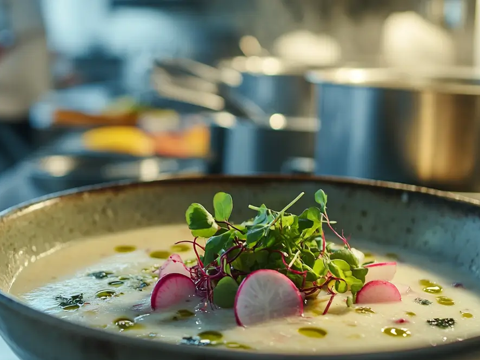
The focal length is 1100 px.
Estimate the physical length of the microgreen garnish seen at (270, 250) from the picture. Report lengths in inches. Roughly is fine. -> 3 inches
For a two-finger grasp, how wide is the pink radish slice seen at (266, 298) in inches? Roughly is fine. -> 1 inch
